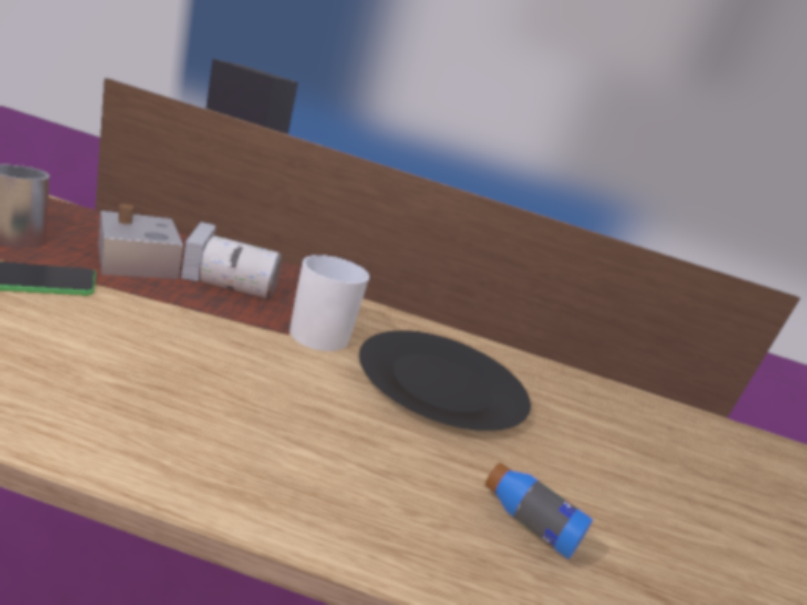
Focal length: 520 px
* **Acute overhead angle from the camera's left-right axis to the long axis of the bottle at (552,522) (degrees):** 41°
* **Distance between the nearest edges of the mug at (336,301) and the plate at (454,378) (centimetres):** 2.1 cm
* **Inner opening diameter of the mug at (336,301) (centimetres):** 8.9 cm
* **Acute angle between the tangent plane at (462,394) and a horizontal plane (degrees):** 0°
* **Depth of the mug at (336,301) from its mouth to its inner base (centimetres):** 10.3 cm
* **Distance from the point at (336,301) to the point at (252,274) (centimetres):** 16.8 cm
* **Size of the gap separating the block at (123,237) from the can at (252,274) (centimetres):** 3.2 cm
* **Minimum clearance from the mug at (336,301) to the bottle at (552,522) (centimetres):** 28.9 cm
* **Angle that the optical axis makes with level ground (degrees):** 21°
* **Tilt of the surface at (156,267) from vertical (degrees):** 0°
